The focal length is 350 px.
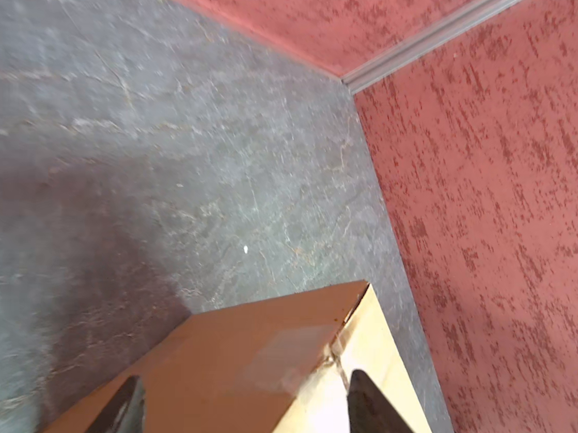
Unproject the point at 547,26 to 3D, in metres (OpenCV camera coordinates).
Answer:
(0.437, -0.307, 0.637)

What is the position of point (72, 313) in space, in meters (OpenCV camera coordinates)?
(-0.145, 0.060, 0.220)

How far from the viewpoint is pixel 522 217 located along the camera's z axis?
0.679 m

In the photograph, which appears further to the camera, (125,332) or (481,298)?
(481,298)

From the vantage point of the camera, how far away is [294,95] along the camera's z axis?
55.2 cm

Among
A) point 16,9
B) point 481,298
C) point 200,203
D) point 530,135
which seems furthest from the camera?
point 481,298

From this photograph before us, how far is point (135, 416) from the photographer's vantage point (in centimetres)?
8.4

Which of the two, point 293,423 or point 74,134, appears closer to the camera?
point 293,423

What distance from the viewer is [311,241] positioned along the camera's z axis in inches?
19.04

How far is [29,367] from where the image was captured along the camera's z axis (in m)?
0.194

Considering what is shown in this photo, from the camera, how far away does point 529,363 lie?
0.694 m

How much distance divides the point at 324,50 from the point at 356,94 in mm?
191

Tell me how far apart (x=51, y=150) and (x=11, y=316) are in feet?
0.351

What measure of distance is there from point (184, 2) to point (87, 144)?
0.236m

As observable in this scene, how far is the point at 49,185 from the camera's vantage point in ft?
0.737

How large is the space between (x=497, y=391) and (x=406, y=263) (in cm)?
25.9

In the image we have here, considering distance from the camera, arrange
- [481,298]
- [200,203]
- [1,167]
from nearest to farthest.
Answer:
[1,167], [200,203], [481,298]

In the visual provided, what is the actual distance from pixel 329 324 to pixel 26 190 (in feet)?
0.680

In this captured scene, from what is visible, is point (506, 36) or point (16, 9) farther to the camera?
point (506, 36)

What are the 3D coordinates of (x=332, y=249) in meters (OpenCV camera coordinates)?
(0.060, 0.043, 0.523)

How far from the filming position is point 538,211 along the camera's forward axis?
667mm

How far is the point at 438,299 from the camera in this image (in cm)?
76.6

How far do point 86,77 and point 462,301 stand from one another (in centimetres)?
74.0
